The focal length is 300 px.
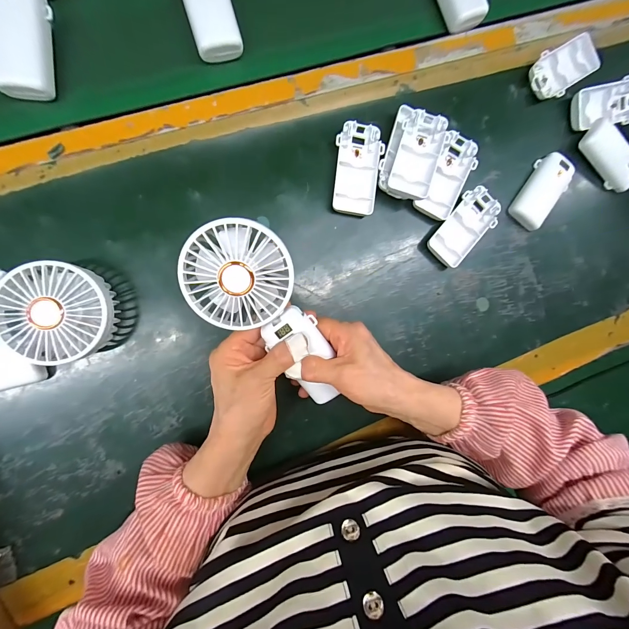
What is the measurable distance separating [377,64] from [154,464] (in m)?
0.464

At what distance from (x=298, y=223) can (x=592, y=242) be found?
39.3 cm

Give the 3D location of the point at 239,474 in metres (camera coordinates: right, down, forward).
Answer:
(-0.064, 0.137, 0.256)

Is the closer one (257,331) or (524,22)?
(257,331)

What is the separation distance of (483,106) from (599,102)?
0.157 meters

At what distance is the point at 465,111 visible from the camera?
35.7 cm

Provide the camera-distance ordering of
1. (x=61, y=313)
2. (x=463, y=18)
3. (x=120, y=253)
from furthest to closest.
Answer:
(x=463, y=18)
(x=120, y=253)
(x=61, y=313)

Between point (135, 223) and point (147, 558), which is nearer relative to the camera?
point (147, 558)

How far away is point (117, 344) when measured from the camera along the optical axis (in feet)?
0.986

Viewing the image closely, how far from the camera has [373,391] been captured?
24.0 centimetres

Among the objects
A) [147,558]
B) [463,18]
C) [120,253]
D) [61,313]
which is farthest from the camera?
[463,18]

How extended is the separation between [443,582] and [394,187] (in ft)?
1.066

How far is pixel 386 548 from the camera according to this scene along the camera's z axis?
188mm

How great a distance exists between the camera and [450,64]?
0.350 metres

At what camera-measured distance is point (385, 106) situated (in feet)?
1.113

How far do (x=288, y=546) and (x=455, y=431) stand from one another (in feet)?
0.526

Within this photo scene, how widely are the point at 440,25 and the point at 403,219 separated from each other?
9.38 inches

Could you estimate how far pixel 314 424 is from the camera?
33.3 centimetres

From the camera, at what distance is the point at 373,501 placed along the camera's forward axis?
8.25 inches

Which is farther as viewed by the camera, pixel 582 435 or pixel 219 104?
pixel 219 104

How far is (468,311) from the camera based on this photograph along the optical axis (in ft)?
1.194

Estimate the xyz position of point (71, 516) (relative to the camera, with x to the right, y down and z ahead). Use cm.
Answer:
(-24.3, 20.2, 29.9)

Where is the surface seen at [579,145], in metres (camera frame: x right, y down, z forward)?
(0.335, -0.213, 0.377)
